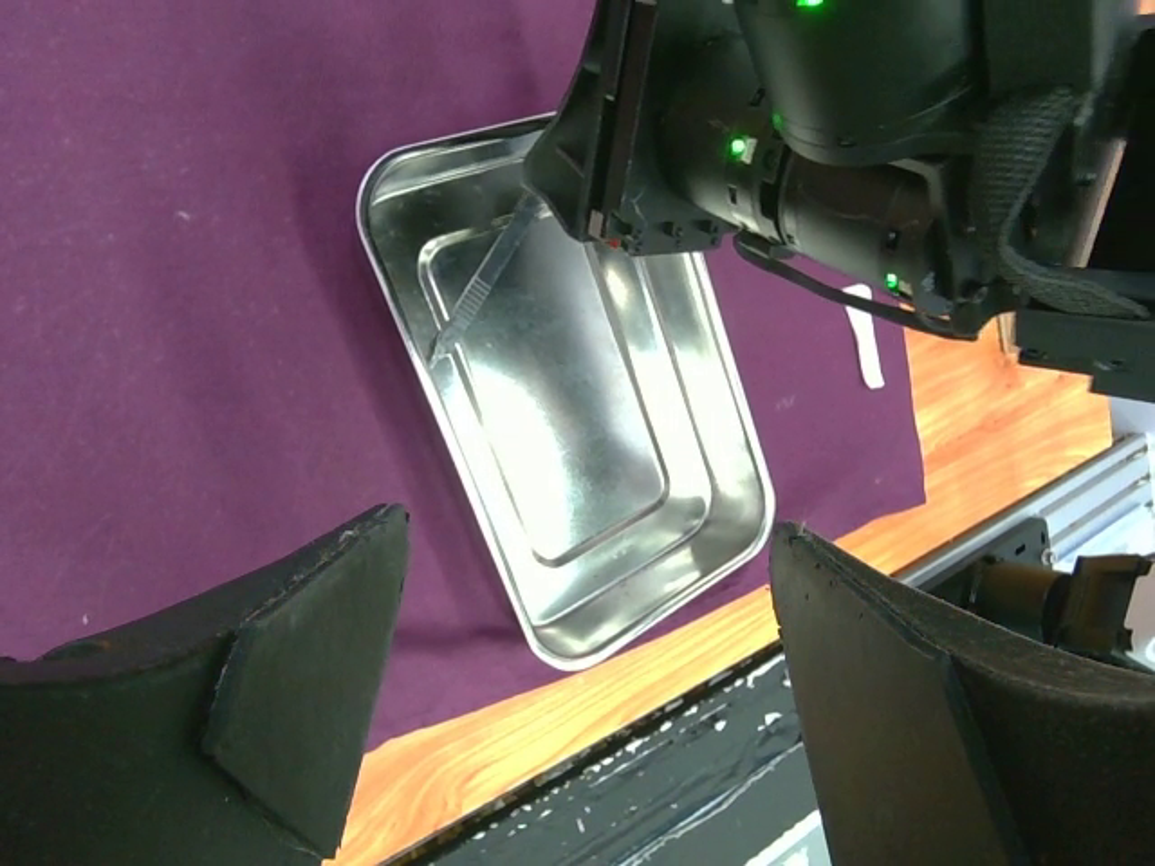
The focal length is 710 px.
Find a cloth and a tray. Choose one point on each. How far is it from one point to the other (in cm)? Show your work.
Cloth: at (213, 401), depth: about 28.5 cm
Tray: at (587, 401), depth: about 37.3 cm
Offset across the image: about 15.2 cm
Depth offset = 37.3 - 28.5 = 8.8 cm
Distance = sqrt(offset across the image^2 + depth offset^2) = sqrt(15.2^2 + 8.8^2) = 17.6 cm
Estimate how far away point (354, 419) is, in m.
0.313
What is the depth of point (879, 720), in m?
0.090
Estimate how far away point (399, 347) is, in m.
0.322
